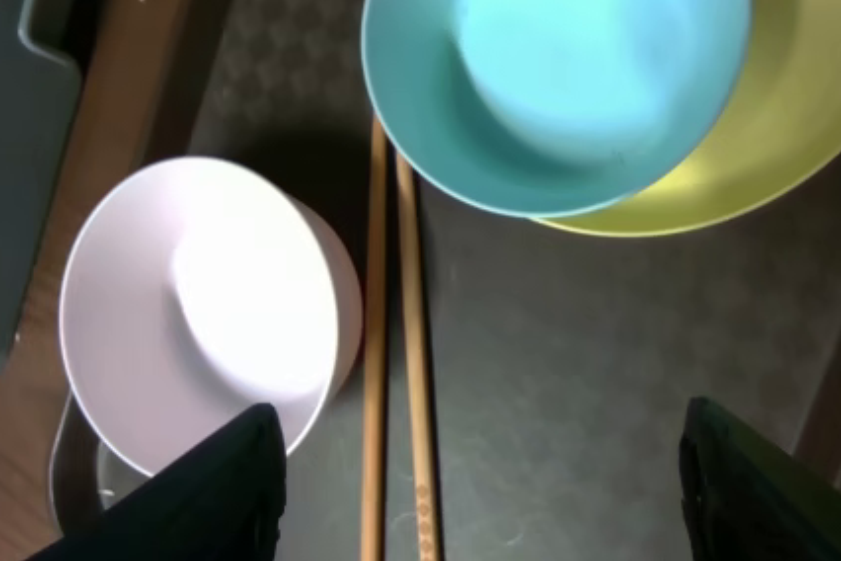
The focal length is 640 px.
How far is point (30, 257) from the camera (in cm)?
31.0
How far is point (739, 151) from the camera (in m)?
0.222
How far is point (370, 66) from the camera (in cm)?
21.1
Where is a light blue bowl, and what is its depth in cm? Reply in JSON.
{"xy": [557, 16], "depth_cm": 24.3}
